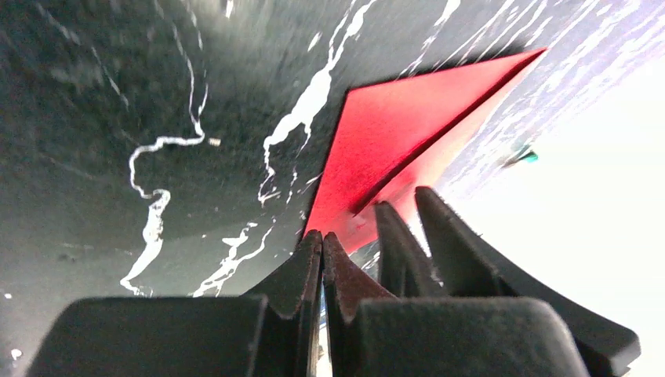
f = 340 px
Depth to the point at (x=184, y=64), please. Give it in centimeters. 6.9 cm
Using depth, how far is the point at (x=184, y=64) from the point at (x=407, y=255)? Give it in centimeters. 14.1 cm
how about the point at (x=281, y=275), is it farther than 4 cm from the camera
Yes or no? yes
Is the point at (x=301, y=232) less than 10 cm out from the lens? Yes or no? no
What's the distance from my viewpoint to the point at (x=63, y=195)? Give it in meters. 0.078 m
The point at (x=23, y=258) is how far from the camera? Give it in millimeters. 86 mm
